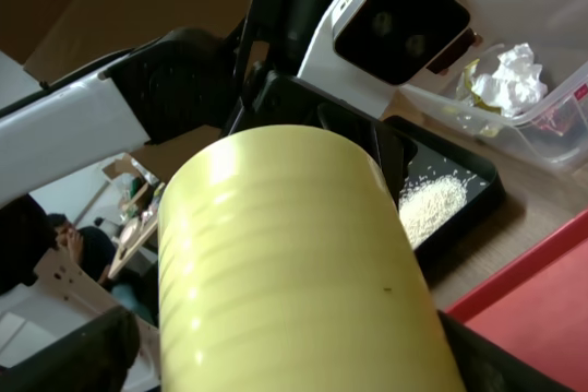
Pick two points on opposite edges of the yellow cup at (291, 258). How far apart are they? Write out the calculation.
True size ≈ 6.2 cm
Edges: (159, 258), (414, 258)
Size in pixels = 414 − 159 = 255 px
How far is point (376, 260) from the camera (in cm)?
7.6
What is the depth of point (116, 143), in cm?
25.6
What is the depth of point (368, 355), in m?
0.063
